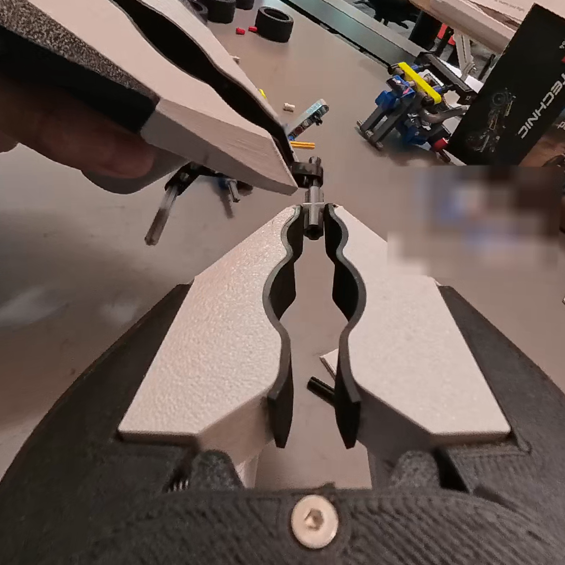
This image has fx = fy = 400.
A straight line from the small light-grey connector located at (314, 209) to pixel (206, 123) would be 0.05 m long.
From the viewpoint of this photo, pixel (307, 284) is 0.23 m away.
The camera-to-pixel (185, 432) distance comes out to 0.07 m.
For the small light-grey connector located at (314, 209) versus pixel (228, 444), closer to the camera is pixel (228, 444).
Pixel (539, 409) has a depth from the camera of 0.07 m.
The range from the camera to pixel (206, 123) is 0.12 m.
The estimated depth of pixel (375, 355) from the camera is 0.08 m.
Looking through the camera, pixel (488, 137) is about 0.35 m away.
